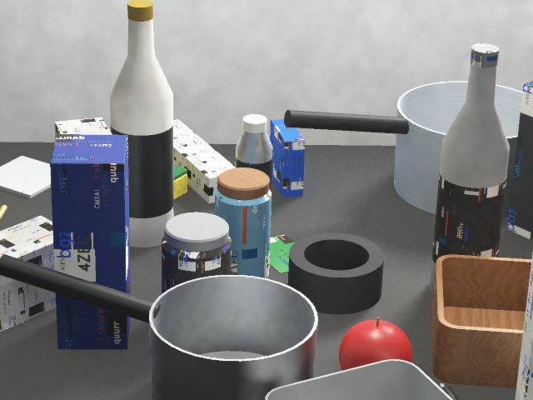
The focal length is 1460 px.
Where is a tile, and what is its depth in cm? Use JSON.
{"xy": [25, 177], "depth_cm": 196.0}
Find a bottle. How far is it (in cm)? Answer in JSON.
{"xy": [145, 129], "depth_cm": 172.8}
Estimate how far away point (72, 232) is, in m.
1.518
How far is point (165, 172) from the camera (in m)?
1.768
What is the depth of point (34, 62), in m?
2.262
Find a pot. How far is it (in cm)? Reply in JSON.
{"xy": [206, 330], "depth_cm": 156.2}
